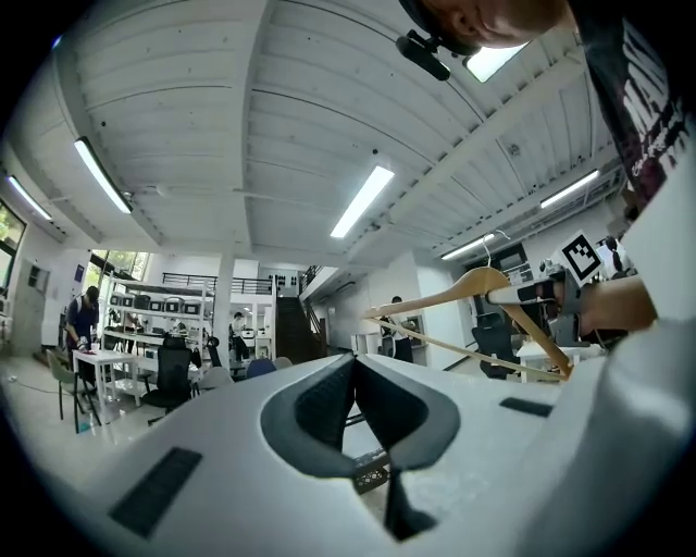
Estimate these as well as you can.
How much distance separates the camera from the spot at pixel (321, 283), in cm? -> The camera is separated from the spot at pixel (321, 283) by 484.0 centimeters.
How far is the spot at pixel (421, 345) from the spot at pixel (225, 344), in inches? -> A straight line from the spot at pixel (421, 345) to the spot at pixel (225, 344) would be 139.8 inches long.
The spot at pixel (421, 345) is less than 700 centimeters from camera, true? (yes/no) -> yes
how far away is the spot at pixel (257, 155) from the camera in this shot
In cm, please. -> Seen from the camera, the spot at pixel (257, 155) lies at a depth of 129.8 centimeters.
